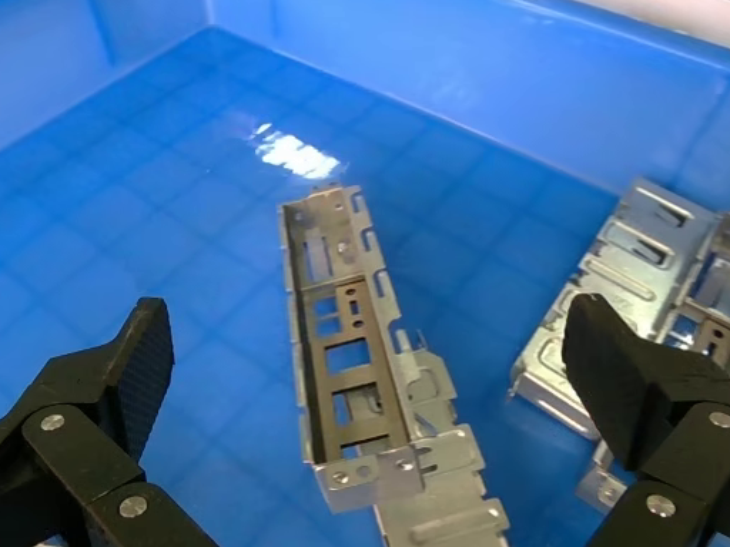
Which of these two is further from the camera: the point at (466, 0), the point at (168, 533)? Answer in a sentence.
The point at (466, 0), it's more distant.
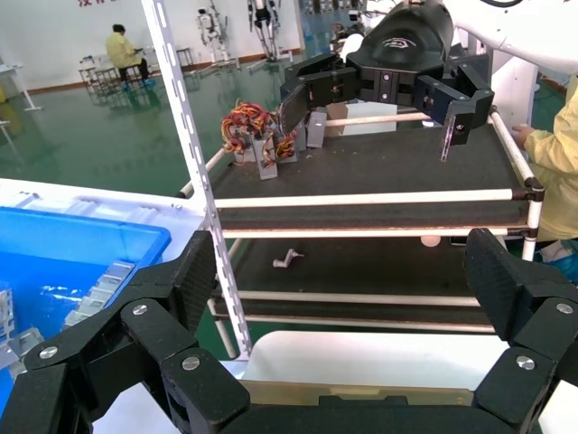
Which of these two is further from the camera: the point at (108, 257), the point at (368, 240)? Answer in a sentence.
The point at (368, 240), it's more distant.
